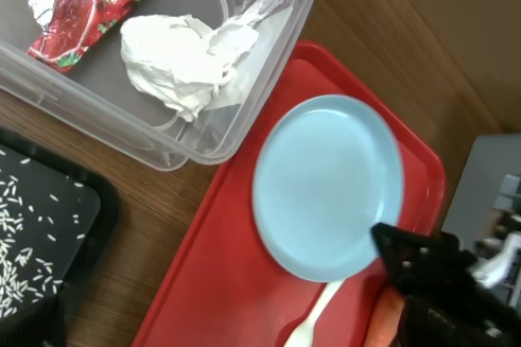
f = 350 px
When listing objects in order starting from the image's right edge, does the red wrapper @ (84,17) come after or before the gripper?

After.

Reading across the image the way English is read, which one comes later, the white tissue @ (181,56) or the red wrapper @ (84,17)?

The white tissue.

